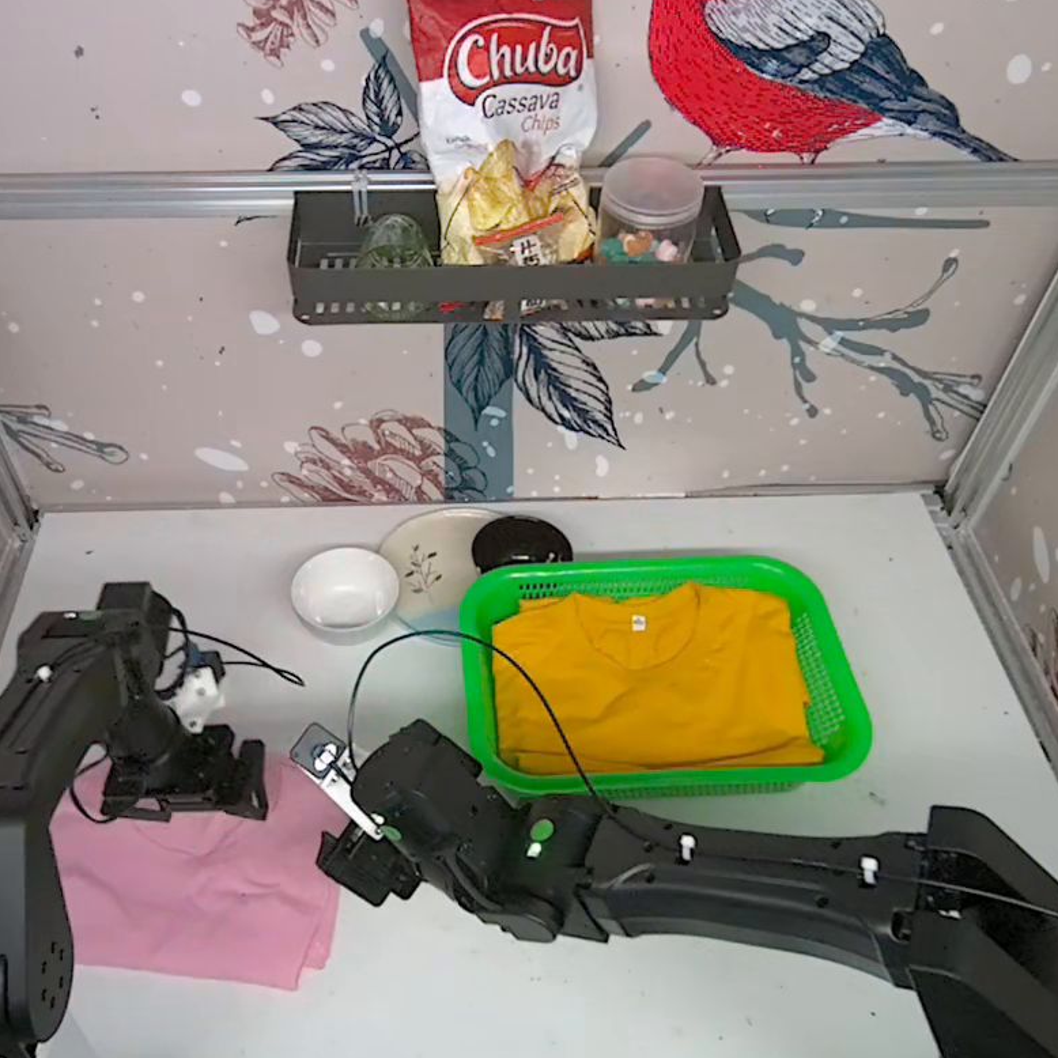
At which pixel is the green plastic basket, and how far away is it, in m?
(839, 722), 0.947 m
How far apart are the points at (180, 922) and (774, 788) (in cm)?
56.9
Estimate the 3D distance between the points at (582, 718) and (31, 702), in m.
0.565
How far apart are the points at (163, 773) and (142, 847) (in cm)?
19.3
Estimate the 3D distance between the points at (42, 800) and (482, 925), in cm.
45.6
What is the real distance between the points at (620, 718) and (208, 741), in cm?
40.8
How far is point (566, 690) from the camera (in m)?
1.019
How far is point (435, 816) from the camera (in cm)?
60.7
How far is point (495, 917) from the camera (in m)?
0.597
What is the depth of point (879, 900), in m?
0.476
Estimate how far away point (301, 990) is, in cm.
85.7
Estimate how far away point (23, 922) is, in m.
0.473
